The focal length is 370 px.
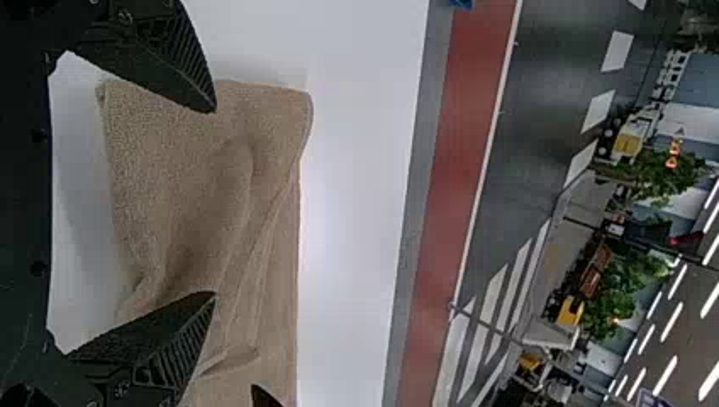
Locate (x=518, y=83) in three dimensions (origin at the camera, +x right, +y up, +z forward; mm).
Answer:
(1313, 980, 3030)

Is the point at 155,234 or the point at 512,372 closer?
the point at 155,234

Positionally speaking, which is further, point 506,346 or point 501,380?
point 501,380

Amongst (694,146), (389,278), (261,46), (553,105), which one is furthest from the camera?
(694,146)

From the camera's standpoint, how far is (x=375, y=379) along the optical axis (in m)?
0.73

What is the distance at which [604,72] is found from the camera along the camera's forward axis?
550.6 centimetres

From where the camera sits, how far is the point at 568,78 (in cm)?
415.0

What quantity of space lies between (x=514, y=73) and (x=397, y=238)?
2.79 meters

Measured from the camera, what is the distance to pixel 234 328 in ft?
1.26

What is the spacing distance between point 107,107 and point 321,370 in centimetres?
47.2

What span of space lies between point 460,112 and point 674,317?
862.1 centimetres

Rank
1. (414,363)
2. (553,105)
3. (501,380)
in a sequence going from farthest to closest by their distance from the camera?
(501,380), (553,105), (414,363)

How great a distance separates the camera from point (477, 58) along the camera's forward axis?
7.686 ft

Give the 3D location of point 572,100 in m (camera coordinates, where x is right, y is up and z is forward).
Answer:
(2.673, 1.273, 4.582)

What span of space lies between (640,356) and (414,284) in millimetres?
9156

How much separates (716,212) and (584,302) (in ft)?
12.93

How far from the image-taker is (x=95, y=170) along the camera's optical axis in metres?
0.25

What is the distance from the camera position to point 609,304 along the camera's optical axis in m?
8.63

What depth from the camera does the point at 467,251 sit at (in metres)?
3.40

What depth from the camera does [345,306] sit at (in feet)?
1.82

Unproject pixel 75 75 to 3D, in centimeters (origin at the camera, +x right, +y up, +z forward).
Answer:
(-17.6, 7.9, 22.6)

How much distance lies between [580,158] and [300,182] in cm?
721.4

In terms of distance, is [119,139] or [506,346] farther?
[506,346]
